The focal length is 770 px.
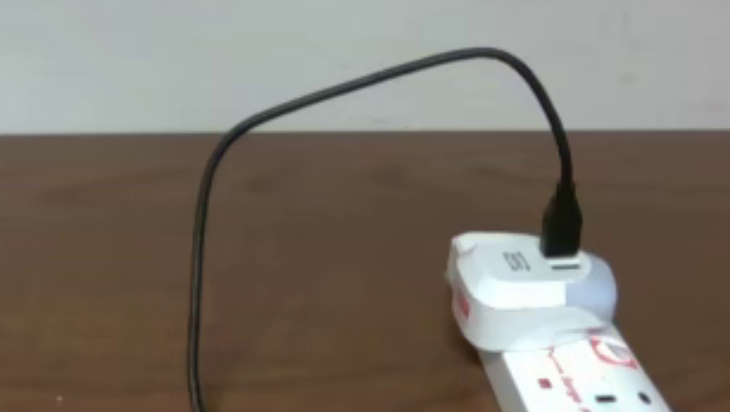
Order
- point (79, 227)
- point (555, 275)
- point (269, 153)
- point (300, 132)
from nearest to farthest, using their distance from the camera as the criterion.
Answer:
point (555, 275)
point (79, 227)
point (269, 153)
point (300, 132)

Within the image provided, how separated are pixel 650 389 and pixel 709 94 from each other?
0.406 metres

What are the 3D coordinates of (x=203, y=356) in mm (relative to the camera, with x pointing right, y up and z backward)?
(-78, -72, -363)

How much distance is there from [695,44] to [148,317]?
0.485 metres

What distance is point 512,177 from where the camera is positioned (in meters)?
0.540

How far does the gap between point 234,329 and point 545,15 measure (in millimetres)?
371

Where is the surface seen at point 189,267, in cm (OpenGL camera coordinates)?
(-10.0, -3.5, -43.0)

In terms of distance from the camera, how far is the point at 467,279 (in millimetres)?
352

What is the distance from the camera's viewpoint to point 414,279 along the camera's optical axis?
1.396 feet

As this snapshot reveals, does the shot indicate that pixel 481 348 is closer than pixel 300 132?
Yes

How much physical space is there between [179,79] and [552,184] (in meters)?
0.289

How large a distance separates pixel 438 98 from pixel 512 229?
0.612ft

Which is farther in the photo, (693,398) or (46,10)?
(46,10)

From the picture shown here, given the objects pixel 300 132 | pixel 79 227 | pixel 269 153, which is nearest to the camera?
pixel 79 227

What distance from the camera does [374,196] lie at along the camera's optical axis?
509 millimetres

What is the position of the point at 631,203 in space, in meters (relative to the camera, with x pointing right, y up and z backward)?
(0.174, 0.001, -0.524)

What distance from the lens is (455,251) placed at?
380mm

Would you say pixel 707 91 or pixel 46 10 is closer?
pixel 46 10

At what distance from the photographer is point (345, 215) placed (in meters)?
0.485

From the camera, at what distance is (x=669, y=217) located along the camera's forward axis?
0.510m

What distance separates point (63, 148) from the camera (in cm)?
56.5

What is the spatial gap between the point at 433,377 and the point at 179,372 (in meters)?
0.118

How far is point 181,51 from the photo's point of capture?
0.585 metres
